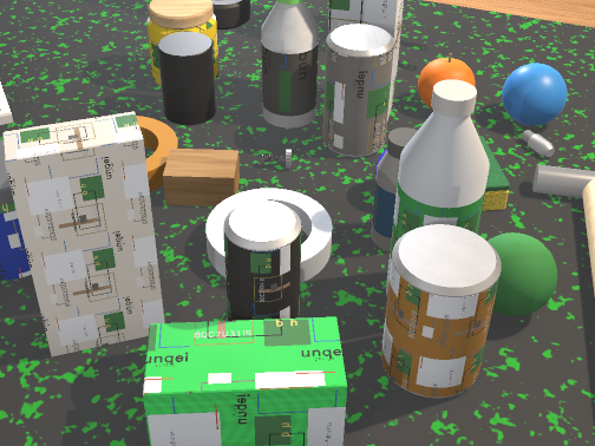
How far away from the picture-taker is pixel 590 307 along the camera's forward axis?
2.280ft

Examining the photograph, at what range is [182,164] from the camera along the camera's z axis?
0.787m

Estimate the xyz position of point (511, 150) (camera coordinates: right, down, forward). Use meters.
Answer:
(0.223, -0.076, 0.875)

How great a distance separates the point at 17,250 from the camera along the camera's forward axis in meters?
0.685

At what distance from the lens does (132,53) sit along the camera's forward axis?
1.036 metres

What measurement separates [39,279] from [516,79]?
0.540 metres

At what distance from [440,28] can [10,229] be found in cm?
65.7

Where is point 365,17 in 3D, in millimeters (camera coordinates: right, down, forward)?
(68, -206, 830)

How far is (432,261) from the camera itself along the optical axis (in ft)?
1.868

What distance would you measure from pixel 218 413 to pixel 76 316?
152 millimetres

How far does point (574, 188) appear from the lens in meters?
0.797

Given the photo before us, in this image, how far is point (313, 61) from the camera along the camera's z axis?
0.869 m

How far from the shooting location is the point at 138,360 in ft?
2.102

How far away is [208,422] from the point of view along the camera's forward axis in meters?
0.547

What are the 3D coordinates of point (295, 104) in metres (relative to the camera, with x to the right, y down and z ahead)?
(-0.002, -0.127, 0.886)
